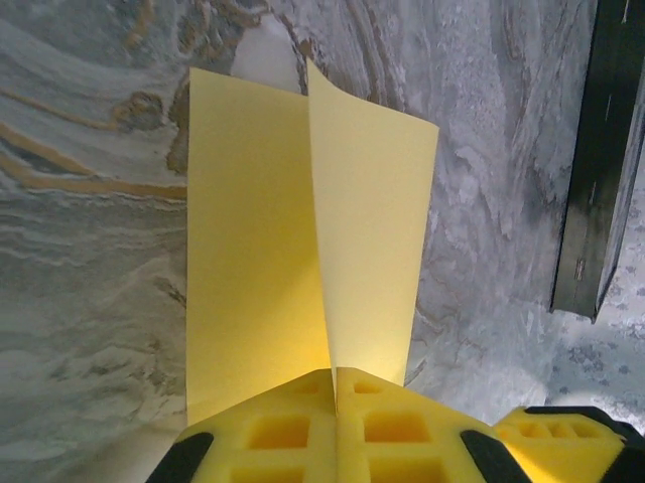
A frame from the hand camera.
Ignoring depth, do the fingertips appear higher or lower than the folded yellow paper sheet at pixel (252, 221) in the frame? Lower
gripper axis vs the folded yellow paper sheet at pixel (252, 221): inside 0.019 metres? No
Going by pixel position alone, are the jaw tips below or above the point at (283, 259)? Below
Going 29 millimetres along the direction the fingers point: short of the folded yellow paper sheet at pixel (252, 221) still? No
